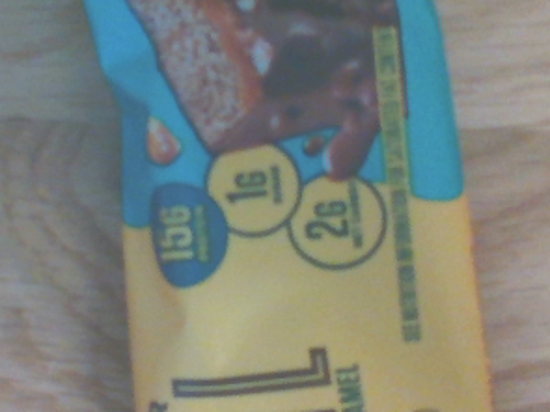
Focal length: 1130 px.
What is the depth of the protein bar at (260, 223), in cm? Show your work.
Actual span ≈ 4.6 cm
Edges: (124, 229), (469, 216)
Span in the image = sqrt((469 - 124)^2 + (229 - 216)^2) = 345 px
Depth = focal length * actual span / span in the image = 1130 * 4.6 / 345 = 15.1 cm
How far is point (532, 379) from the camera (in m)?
0.168
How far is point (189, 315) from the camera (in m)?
0.150
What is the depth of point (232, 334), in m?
0.149
